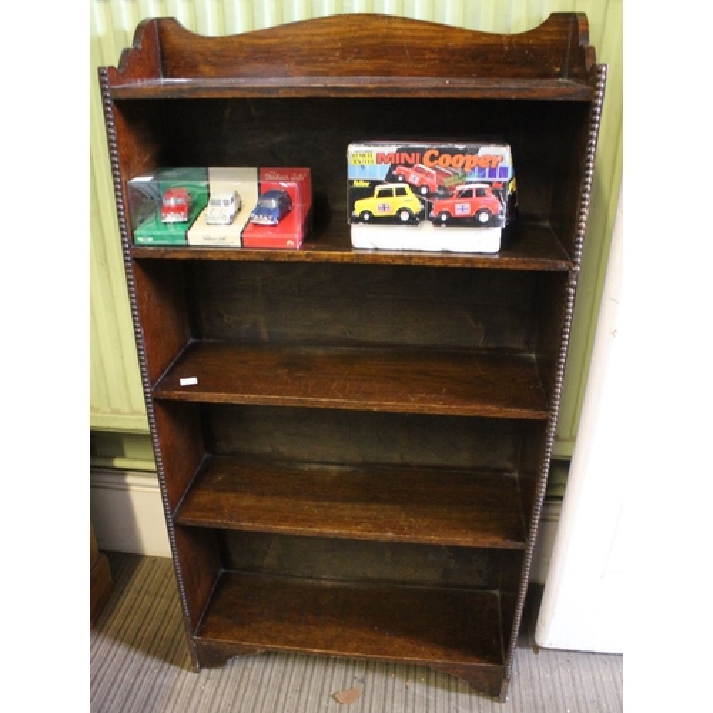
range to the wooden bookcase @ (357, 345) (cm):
180
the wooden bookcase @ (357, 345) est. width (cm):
72
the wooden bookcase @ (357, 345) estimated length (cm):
108
